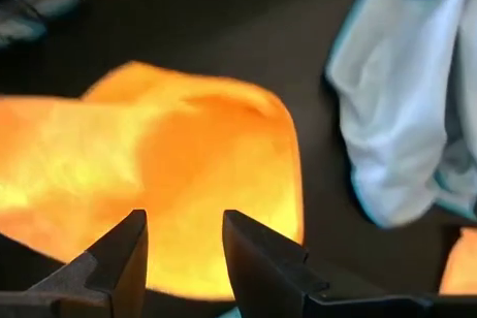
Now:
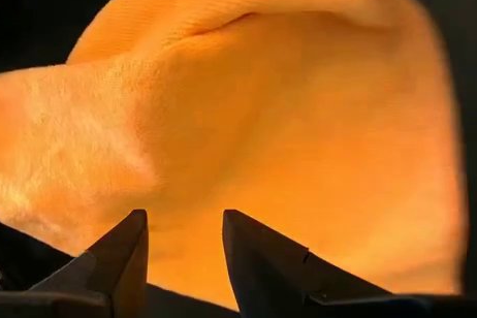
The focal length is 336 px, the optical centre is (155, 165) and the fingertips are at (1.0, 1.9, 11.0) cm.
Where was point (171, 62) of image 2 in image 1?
[168, 116]
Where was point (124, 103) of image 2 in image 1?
[133, 137]
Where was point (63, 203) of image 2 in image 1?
[59, 206]
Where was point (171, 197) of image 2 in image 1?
[147, 207]
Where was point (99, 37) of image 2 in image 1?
[111, 89]
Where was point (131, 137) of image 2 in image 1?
[132, 160]
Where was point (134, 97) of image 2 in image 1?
[141, 134]
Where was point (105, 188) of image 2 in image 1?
[102, 195]
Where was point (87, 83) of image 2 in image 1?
[102, 118]
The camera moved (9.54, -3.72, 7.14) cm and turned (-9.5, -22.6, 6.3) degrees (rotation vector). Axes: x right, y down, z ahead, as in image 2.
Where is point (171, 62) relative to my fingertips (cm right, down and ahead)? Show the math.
Match in image 1: (168, 116)
Lens distortion: small
Without the rotation = (168, 116) rotated by (9.5, 22.6, -6.3) degrees = (304, 39)
Parallax in x = 304 - 171 = 133 px
Pixels from centre = 304 - 155 = 149 px
Depth = (focal length · move right - pixels from centre · move ahead) / parallax = (336 · 9.54 - 149 · 7.14) / 133 = (3205.44 - 1063.86) / 133 = 2141.58 / 133 = 16.1 cm
Right of the camera = (x - centre x) · depth / focal length = (171 - 155) · 16.1 / 336 = 0.8 cm
Down from the camera = (y - centre y) · depth / focal length = (62 - 165) · 16.1 / 336 = -4.9 cm
Offset = (right, down, depth) - fingertips = (0.8, -4.9, 16.1) - (1.0, 1.9, 11.0) = (-0.2, -6.8, 5.1) cm
Between the fingers? no
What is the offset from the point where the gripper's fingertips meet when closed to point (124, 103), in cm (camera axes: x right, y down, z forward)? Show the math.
Match in image 1: (133, 137)
Lens distortion: small
Without the rotation = (133, 137) rotated by (9.5, 22.6, -6.3) degrees = (265, 71)
Parallax in x = 265 - 124 = 141 px
Pixels from centre = 265 - 155 = 110 px
Depth = (focal length · move right - pixels from centre · move ahead) / parallax = (336 · 9.54 - 110 · 7.14) / 141 = (3205.44 - 785.4) / 141 = 2420.04 / 141 = 17.2 cm
Right of the camera = (x - centre x) · depth / focal length = (124 - 155) · 17.2 / 336 = -1.6 cm
Down from the camera = (y - centre y) · depth / focal length = (103 - 165) · 17.2 / 336 = -3.2 cm
Offset = (right, down, depth) - fingertips = (-1.6, -3.2, 17.2) - (1.0, 1.9, 11.0) = (-2.6, -5.1, 6.2) cm
Between the fingers? no
